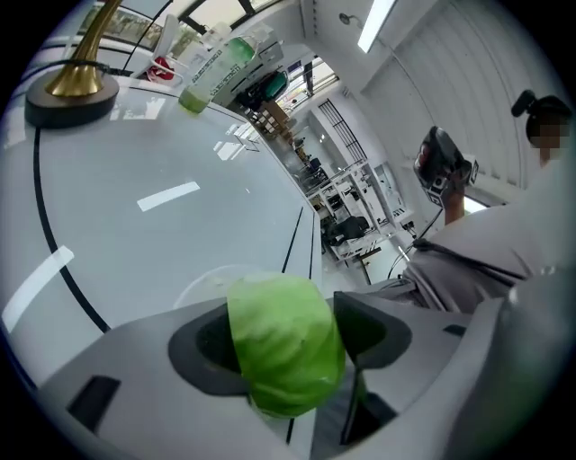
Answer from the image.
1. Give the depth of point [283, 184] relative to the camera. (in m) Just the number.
0.46
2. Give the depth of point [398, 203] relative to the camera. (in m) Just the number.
3.09
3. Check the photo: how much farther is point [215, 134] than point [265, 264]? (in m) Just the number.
0.05
